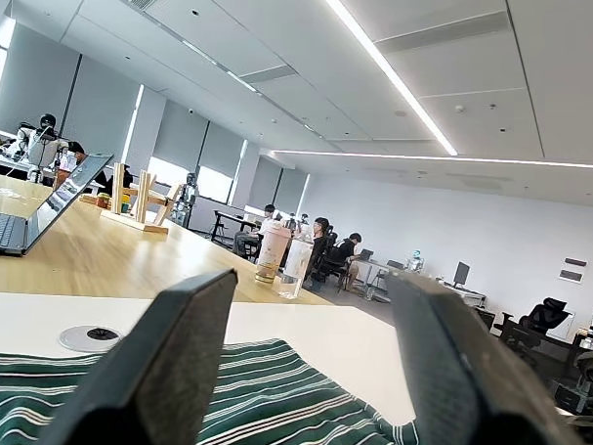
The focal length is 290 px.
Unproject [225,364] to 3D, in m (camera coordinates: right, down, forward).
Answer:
(-0.081, 0.160, 0.324)

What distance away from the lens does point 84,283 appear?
45.2cm

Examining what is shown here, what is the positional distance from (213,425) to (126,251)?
1.877ft

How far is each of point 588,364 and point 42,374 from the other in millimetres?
493

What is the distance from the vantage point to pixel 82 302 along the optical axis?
37.0 centimetres

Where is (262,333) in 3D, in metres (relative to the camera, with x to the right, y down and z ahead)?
(-0.053, 0.171, 0.444)

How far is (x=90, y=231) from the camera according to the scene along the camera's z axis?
2.518 feet

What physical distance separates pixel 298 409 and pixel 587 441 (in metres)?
0.27

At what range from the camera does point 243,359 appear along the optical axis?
13.63 inches

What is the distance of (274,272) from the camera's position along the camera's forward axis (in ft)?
2.67

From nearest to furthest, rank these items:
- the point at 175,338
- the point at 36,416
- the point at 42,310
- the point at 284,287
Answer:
the point at 175,338
the point at 36,416
the point at 42,310
the point at 284,287

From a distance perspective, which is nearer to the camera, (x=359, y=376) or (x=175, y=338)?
(x=175, y=338)

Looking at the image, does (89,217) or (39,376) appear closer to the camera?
(39,376)

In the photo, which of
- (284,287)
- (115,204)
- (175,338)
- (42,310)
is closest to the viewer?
(175,338)

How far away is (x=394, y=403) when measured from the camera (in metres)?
0.35

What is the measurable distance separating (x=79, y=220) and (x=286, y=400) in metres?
0.85

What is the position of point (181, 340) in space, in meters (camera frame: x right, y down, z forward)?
(-0.025, 0.025, 0.062)

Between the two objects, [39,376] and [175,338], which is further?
[39,376]

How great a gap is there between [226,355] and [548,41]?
3.06 metres

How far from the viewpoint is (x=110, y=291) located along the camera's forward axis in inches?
17.78

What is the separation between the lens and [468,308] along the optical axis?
6.6 centimetres

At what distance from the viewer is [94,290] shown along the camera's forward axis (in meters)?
0.44

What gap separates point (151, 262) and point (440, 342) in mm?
710
